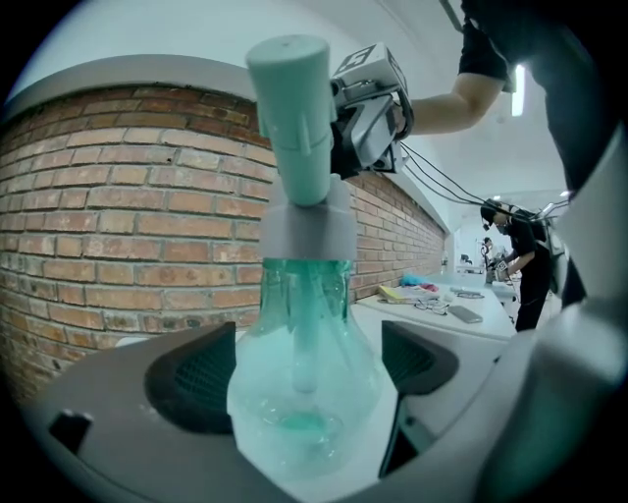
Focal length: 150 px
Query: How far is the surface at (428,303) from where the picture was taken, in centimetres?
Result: 51.9 centimetres
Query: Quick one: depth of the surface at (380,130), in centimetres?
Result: 8.5 centimetres
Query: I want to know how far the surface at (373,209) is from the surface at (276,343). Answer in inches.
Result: 30.7 inches
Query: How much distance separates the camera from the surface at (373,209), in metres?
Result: 0.720 metres
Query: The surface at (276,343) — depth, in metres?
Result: 0.063 metres
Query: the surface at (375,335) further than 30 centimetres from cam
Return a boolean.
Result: true
